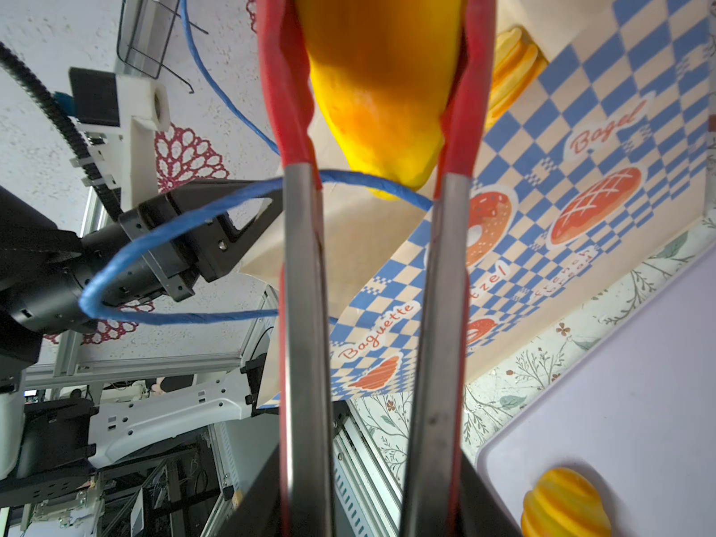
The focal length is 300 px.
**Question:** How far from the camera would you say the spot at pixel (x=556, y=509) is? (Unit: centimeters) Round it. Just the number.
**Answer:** 27

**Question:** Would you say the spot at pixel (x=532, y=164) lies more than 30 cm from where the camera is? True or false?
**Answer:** False

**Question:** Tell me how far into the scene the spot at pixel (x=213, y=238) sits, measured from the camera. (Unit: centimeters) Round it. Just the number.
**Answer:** 23

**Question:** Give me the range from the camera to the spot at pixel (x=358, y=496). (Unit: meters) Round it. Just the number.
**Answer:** 0.49

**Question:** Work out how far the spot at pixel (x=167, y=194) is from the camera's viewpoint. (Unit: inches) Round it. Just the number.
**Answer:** 8

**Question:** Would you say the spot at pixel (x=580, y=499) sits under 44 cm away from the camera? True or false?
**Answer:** True

